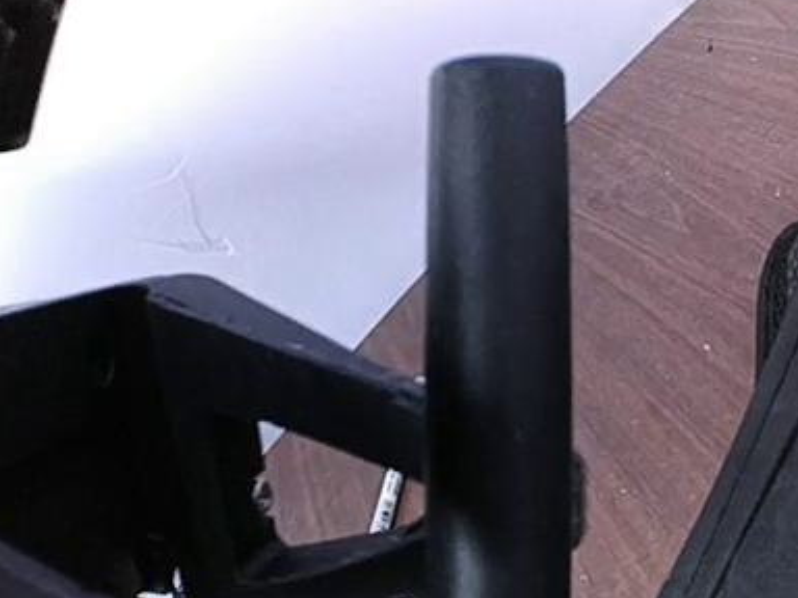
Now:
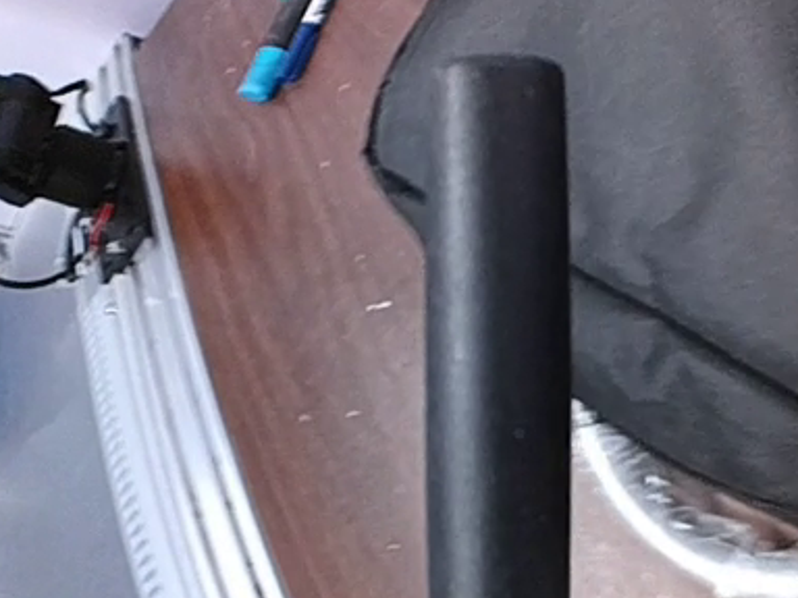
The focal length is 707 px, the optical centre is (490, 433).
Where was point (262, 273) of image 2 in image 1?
out of view
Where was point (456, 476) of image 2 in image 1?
moved
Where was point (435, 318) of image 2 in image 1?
moved
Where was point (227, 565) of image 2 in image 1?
out of view
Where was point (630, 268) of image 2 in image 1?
out of view
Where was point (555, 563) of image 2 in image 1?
on the gripper
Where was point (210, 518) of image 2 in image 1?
out of view
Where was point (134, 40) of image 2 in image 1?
hidden
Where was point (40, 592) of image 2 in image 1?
out of view
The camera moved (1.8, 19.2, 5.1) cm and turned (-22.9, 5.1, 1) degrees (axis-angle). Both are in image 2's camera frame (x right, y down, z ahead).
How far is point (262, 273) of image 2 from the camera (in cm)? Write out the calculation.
Match in image 1: out of view, so can't triangulate
Depth ≈ 37.0 cm
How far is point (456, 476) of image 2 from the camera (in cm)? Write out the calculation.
Match in image 1: it moved, so can't triangulate
Depth ≈ 6.2 cm
